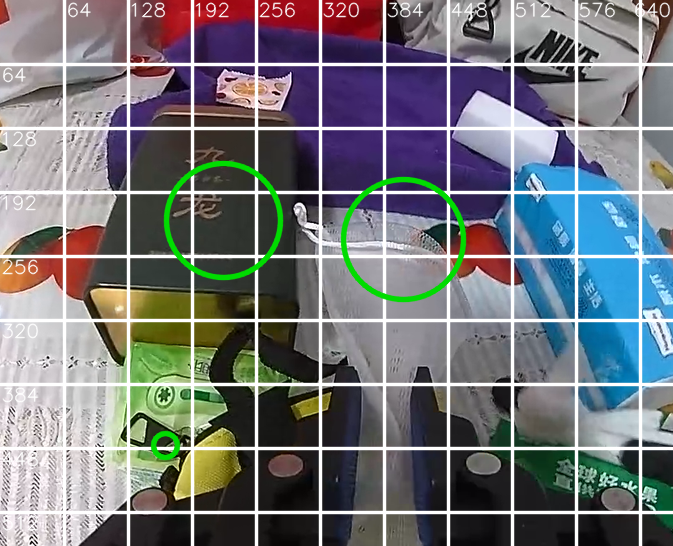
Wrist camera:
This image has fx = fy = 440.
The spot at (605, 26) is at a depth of thirty-nine centimetres.
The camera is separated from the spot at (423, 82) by forty centimetres.
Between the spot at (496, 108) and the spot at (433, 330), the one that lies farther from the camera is the spot at (496, 108).
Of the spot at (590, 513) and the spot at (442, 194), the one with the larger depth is the spot at (442, 194).
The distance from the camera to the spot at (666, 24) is fifty centimetres.
